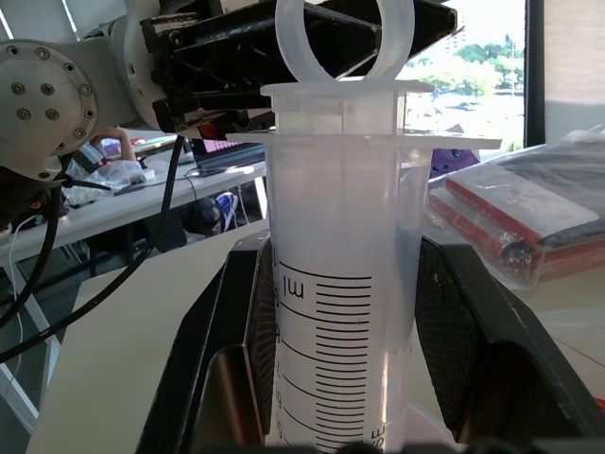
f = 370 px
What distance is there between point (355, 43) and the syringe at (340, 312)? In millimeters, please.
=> 59mm
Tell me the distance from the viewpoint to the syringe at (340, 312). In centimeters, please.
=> 8.0cm
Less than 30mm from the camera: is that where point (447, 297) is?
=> no
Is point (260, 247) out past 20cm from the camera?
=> no
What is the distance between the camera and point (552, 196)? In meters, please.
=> 0.371m
